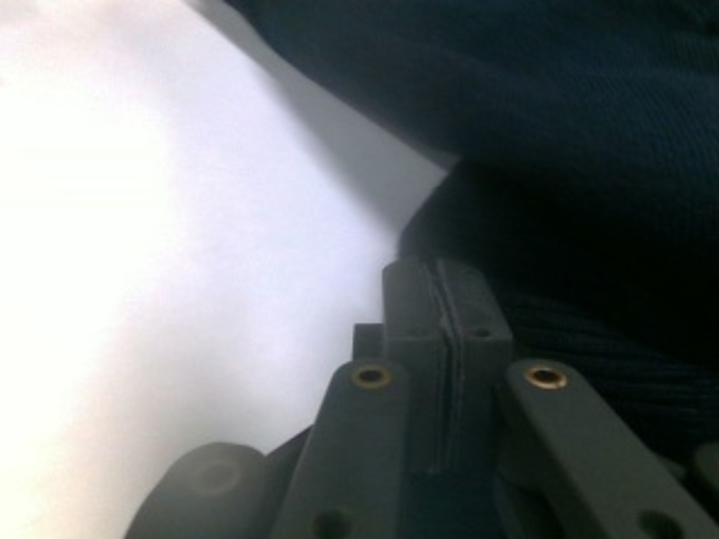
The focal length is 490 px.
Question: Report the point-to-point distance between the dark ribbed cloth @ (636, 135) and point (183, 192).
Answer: 126 mm

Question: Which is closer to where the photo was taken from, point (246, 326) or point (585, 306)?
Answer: Point (585, 306)

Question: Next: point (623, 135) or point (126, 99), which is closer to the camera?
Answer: Point (623, 135)

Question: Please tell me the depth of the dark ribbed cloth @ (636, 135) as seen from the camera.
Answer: 86 mm

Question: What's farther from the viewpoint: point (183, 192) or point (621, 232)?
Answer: Point (183, 192)

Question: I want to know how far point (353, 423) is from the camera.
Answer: 61 mm

